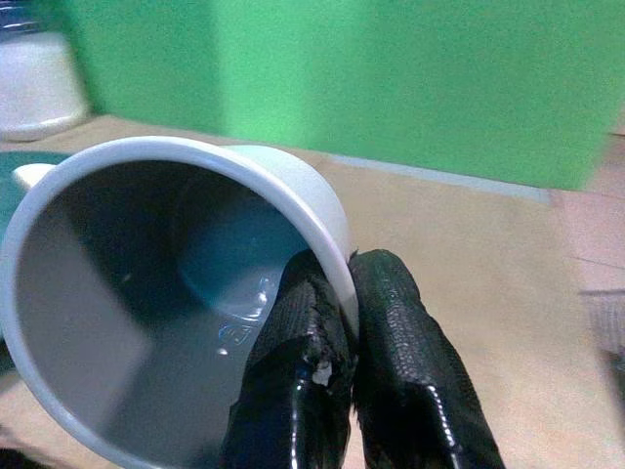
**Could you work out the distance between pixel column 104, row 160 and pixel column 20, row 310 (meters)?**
0.036

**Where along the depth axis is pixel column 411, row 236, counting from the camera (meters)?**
0.331

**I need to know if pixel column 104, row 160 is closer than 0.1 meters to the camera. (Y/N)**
Y.

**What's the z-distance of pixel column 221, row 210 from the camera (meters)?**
0.140

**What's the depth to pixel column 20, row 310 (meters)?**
0.079

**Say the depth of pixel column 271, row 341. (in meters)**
0.064

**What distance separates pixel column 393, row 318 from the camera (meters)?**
0.065

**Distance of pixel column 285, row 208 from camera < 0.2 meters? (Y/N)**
Y.

